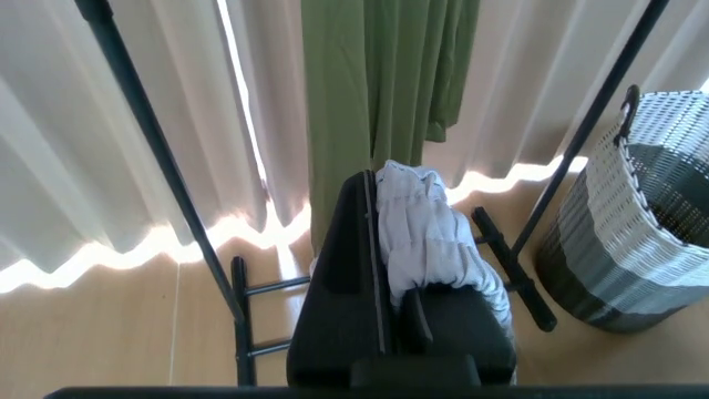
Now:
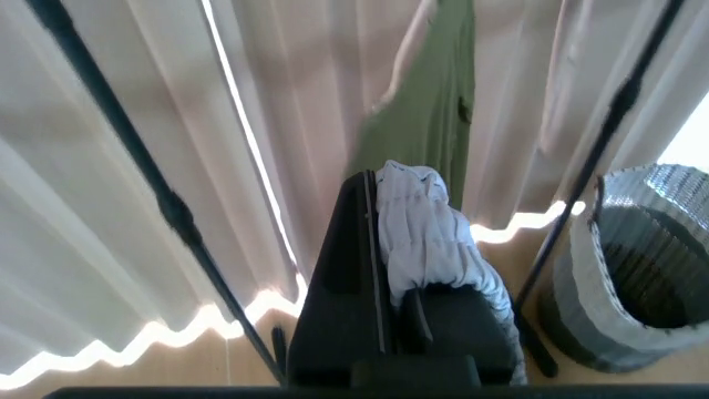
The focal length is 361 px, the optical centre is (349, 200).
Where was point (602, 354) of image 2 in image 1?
[613, 299]
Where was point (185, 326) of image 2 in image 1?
[133, 247]
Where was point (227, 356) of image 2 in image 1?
[177, 282]
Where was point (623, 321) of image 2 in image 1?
[653, 241]
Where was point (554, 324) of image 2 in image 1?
[556, 272]
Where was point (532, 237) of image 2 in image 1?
[530, 190]
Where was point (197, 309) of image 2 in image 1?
[148, 229]
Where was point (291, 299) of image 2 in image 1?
[258, 228]
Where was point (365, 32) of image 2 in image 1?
out of view
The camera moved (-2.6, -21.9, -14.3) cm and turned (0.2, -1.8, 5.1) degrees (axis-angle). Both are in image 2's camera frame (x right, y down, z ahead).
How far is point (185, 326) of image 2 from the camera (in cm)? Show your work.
In image 1: (133, 247)
Lens distortion: small
Corrected for the turn = (133, 247) rotated by (-0.2, 1.8, -5.1) degrees = (153, 266)
Parallax in y = 266 - 326 = -60 px
Pixels from centre = 266 - 200 = 66 px
Depth = (focal length × move down - pixels from centre × move ahead) / parallax = (361 × (-21.9) - 66 × (-14.3)) / (-60) = (-7905.9 - (-943.8)) / (-60) = -6962.1 / (-60) = 116.0 cm
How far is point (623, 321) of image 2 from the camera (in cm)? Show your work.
In image 1: (653, 241)
Lens distortion: too large to triangulate
Depth ≈ 70.3 cm
